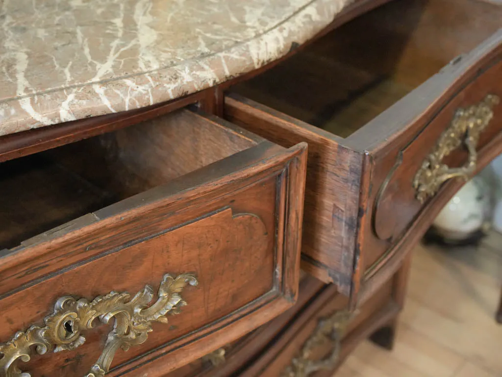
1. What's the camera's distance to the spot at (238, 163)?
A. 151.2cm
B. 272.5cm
A
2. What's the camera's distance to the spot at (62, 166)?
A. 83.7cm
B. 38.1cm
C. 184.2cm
C
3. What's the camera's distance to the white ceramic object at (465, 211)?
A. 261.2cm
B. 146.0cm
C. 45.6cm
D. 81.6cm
A
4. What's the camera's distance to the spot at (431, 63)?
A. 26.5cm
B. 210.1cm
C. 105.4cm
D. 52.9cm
B
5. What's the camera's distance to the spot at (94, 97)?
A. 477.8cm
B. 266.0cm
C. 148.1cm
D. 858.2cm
C
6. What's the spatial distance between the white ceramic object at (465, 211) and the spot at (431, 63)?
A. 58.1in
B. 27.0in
B
